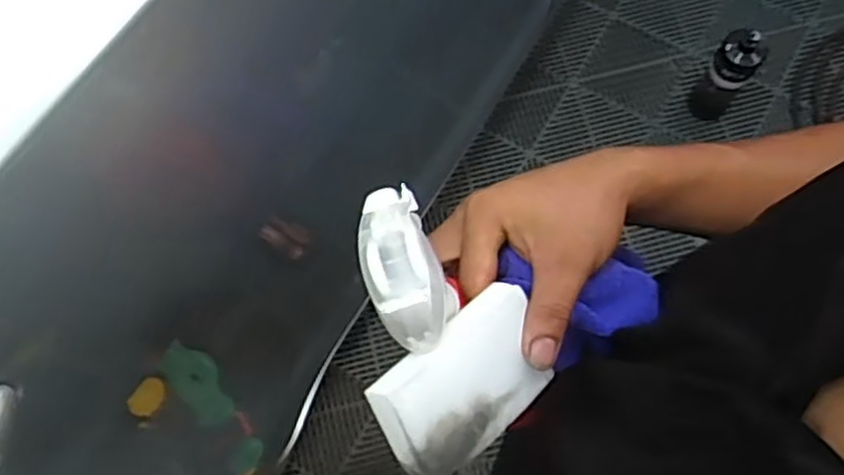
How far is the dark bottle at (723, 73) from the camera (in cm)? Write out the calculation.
Opposite edges: (758, 30), (697, 118)
Real size ≈ 21.9 cm
Size in the image = sqrt((758 - 697)^2 + (118 - 30)^2) = 107 px
Focal length ≈ 750 px
Distance = focal length * real size / size in the image = 750 * 21.9 / 107 = 153.5 cm
